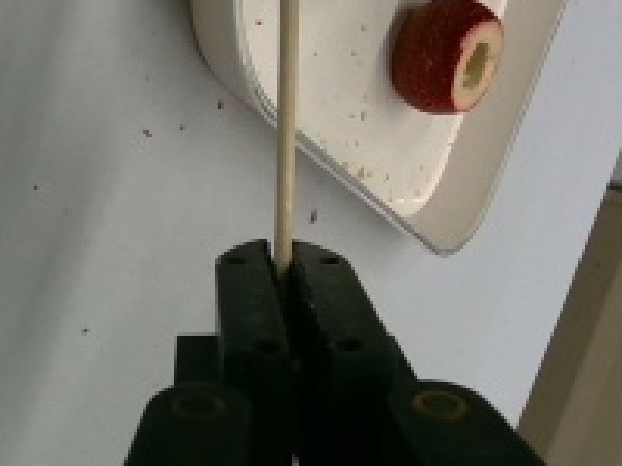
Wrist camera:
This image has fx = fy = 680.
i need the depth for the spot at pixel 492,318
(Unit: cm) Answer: Somewhere near 33.6 cm.
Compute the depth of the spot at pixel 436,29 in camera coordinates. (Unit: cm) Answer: It's 18.3 cm away.
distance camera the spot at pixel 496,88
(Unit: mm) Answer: It's 243 mm away.
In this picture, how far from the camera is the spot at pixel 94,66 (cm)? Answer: 11.7 cm from the camera.
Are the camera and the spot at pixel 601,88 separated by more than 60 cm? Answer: no
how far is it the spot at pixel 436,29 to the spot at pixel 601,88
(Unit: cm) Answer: Roughly 23.1 cm.
